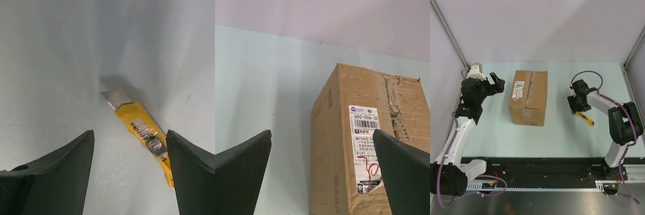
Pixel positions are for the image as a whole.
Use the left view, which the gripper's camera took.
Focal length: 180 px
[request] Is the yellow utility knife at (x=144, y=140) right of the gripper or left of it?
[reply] Right.
